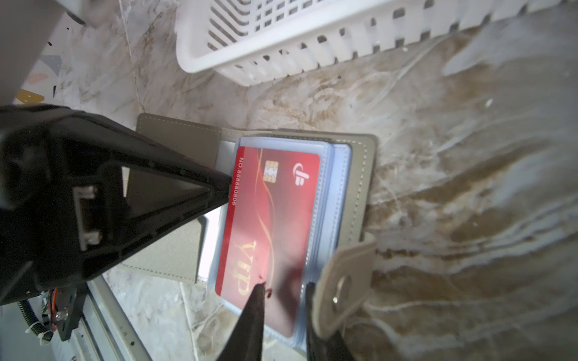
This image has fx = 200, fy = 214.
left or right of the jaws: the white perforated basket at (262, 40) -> With the gripper as reference, the white perforated basket sits to the left.
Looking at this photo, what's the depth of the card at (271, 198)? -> Measured from the camera, the card at (271, 198) is 11.1 centimeters away.
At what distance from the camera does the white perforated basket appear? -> From the lens, the white perforated basket is about 8.5 centimeters away.
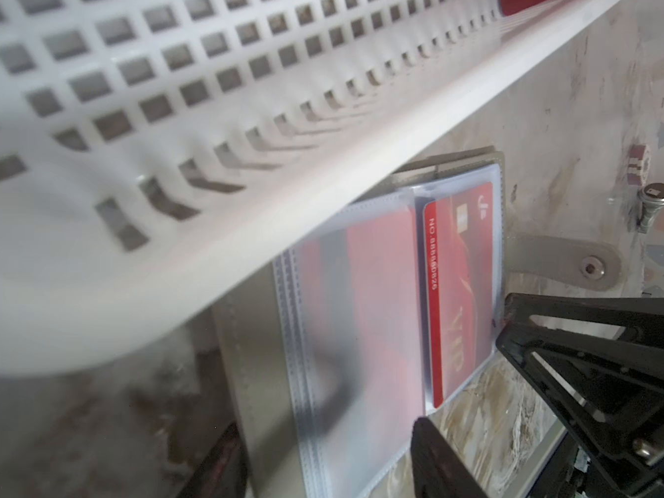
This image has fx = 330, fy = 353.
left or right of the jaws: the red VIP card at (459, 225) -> With the gripper as reference, the red VIP card at (459, 225) sits to the right.
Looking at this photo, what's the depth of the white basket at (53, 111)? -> Measured from the camera, the white basket is 6.4 centimeters away.
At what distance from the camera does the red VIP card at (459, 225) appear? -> From the lens, the red VIP card at (459, 225) is about 14.2 centimeters away.
